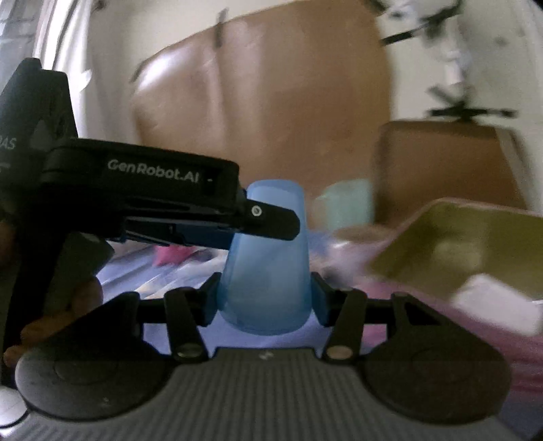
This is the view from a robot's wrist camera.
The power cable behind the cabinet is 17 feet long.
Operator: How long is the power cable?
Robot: 17 feet
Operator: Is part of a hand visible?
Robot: Yes, part of a hand can be seen at the left edge.
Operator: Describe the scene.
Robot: A black gripper reaches over a tabletop, with a smooth bluish and pinkish object at its jaws. An open pink box with whitish contents stands on the right. Behind them are blurred items and a large brown shape against a pale wall.
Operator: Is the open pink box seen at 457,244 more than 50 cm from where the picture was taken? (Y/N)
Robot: N
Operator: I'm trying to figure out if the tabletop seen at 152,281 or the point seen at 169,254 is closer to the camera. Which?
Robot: the tabletop
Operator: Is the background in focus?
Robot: No, the background is blurry while the gripper in front is sharper.
